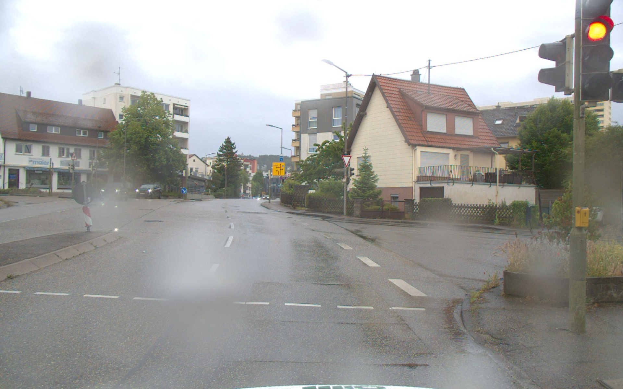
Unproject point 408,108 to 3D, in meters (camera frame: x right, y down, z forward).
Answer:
(6.08, -5.24, 34.80)

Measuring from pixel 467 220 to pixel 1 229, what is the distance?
66.9 feet

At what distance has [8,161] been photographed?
6763cm

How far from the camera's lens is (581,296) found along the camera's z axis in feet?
18.0

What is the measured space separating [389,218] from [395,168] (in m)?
5.61

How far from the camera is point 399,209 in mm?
31948

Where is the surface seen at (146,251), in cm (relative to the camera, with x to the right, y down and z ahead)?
(-395, 132, 1215)

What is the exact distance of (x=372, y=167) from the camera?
1279 inches

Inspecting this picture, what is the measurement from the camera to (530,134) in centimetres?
4047

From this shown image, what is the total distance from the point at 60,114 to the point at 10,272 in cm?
7576

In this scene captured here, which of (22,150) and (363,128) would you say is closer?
(363,128)

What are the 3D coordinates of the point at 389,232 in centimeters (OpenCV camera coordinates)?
(278, 149, 1991)

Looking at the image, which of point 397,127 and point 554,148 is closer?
point 397,127

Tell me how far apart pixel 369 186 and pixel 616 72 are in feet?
88.2

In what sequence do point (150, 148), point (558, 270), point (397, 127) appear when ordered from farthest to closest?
1. point (150, 148)
2. point (397, 127)
3. point (558, 270)

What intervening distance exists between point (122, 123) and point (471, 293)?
71180 millimetres

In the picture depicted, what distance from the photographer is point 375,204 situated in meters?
31.9

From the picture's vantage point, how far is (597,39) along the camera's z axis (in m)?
5.31

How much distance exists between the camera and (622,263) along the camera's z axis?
7.14 m

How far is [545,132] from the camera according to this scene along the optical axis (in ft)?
130

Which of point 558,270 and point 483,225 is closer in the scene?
point 558,270

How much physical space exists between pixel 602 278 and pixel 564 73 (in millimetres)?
2653

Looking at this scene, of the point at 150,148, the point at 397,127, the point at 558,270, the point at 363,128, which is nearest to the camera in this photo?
the point at 558,270
